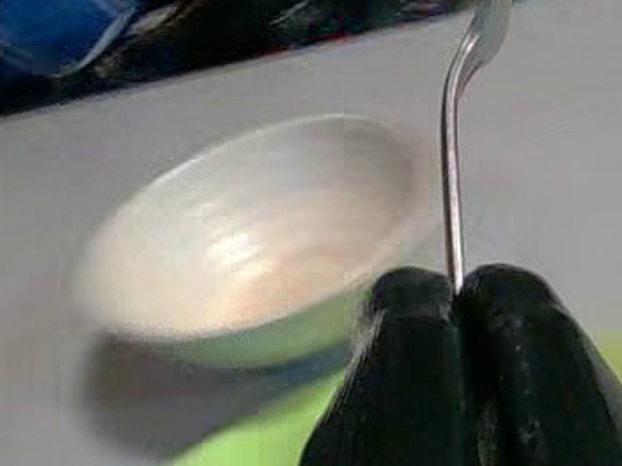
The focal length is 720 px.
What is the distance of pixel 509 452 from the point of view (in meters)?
0.06

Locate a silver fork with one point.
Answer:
[458,85]

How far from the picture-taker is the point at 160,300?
12.45 inches

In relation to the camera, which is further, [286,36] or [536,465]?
[286,36]

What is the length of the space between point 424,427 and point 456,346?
1.4cm

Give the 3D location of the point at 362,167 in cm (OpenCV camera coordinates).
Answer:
(2.4, -3.0, 32.6)

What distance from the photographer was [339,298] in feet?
0.79

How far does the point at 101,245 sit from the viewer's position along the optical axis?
1.050 feet

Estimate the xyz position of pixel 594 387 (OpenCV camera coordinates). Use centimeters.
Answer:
(2.7, 1.5, 6.6)

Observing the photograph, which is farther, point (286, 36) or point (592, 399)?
point (286, 36)

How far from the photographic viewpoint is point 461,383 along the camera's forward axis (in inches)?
2.72

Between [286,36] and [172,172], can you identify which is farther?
[286,36]

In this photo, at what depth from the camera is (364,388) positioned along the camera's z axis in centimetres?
7.0

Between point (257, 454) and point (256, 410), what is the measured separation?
0.03 metres

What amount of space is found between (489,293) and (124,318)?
0.22m

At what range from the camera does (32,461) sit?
30.8 cm

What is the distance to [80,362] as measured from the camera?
0.35m
